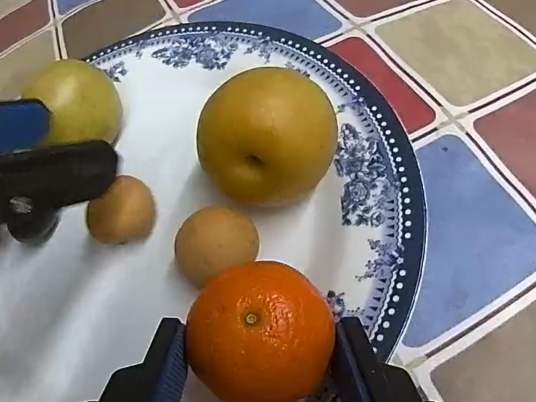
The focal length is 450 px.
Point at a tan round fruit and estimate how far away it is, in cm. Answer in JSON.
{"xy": [217, 238], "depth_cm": 14.2}
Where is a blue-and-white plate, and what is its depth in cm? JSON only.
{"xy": [72, 310], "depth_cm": 16.1}
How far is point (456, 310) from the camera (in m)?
0.137
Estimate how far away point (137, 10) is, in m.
0.265
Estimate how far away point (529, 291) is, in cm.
13.4
